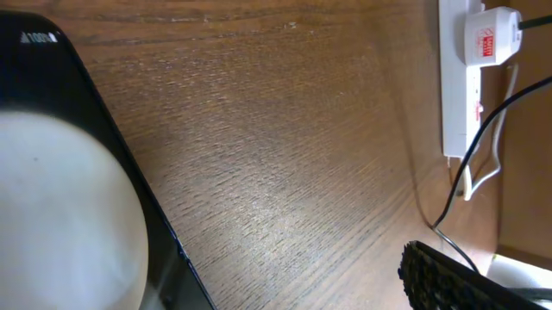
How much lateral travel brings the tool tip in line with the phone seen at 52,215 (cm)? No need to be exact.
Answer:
left 6
